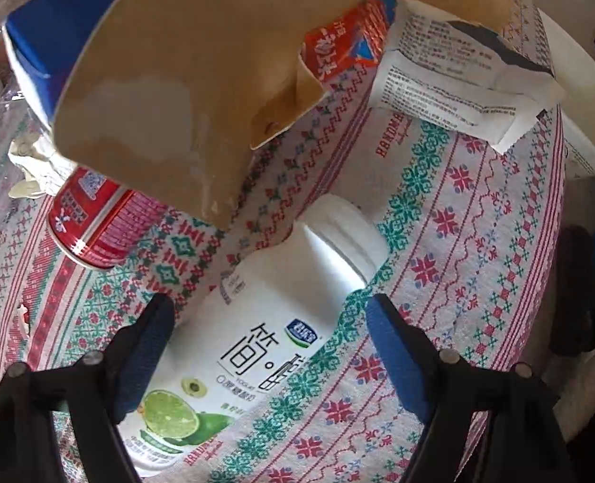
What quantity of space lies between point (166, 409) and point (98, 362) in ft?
0.147

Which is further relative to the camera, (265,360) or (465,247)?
(465,247)

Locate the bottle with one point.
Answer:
(243,351)

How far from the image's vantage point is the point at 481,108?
4.70 inches

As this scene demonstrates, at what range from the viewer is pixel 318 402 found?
136 millimetres

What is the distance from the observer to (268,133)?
12.9cm

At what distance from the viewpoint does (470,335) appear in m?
0.131

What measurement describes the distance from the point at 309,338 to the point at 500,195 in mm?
134

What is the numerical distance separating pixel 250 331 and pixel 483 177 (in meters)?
0.147

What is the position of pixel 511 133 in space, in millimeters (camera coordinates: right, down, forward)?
(122, -57, 122)

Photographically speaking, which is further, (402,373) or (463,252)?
(463,252)

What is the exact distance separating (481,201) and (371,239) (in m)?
0.083

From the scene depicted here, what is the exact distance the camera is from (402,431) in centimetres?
13.1

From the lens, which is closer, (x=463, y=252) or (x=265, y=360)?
(x=265, y=360)

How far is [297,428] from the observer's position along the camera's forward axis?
0.134 metres

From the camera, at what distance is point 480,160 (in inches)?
5.54

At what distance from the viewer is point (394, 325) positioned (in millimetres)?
92

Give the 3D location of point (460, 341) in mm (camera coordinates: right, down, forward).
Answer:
(87, 53, 131)

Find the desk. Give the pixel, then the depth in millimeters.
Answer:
(471, 256), 136 millimeters
